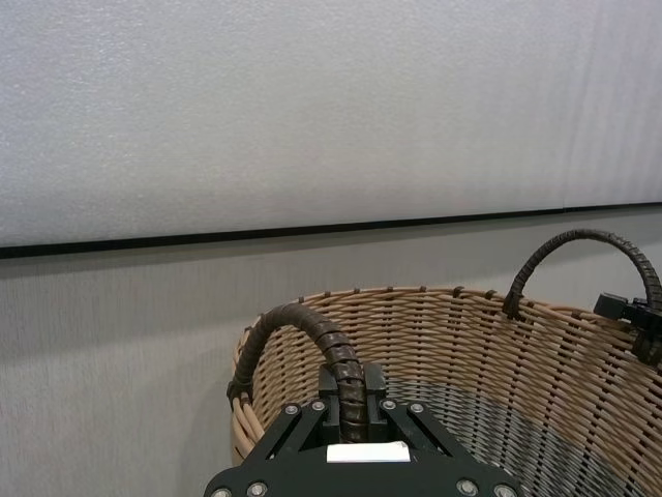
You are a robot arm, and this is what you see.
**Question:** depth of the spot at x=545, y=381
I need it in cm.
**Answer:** That's 40.6 cm.

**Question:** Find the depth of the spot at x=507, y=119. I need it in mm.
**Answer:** About 690 mm.

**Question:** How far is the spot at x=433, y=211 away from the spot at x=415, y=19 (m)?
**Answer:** They're about 0.278 m apart.

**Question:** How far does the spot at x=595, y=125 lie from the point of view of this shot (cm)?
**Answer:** The spot at x=595, y=125 sits about 83.6 cm away.

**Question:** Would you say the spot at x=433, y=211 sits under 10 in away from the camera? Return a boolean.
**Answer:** false

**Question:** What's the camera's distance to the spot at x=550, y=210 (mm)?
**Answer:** It's roughly 823 mm from the lens.

